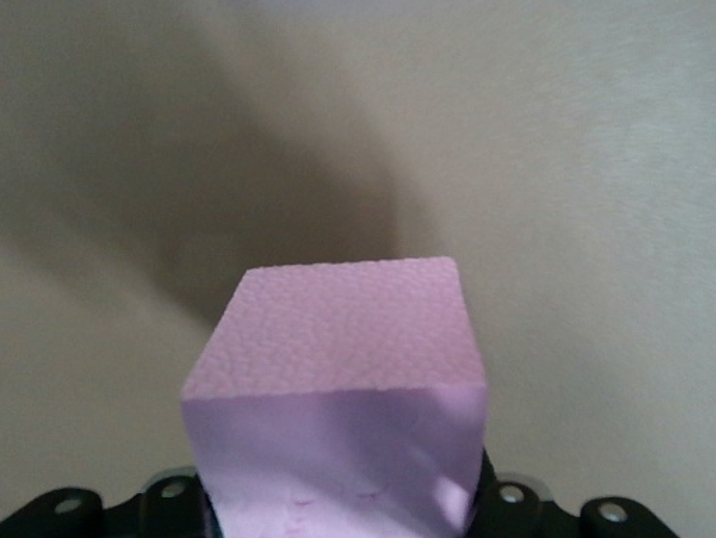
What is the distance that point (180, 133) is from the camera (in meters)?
0.175

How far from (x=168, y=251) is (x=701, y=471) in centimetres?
23.0

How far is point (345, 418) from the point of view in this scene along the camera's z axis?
0.108m

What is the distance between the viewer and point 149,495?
0.117 metres

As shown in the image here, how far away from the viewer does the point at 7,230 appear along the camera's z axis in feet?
0.659

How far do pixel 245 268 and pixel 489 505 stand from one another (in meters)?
0.119

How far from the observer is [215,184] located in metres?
0.182

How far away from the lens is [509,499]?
112mm

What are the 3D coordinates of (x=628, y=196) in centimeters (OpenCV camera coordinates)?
(8.7, -2.3, 16.8)

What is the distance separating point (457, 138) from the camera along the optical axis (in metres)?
0.165

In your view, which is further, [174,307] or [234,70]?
[174,307]

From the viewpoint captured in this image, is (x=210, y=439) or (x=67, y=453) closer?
(x=210, y=439)

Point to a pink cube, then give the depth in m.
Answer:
(338, 402), 0.106 m

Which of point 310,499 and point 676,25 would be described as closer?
point 310,499

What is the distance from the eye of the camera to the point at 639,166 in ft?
0.533

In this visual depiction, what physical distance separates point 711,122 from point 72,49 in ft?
0.635

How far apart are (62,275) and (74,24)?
0.091 m

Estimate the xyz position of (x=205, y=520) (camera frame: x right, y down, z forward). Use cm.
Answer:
(-2.9, 4.8, 10.7)
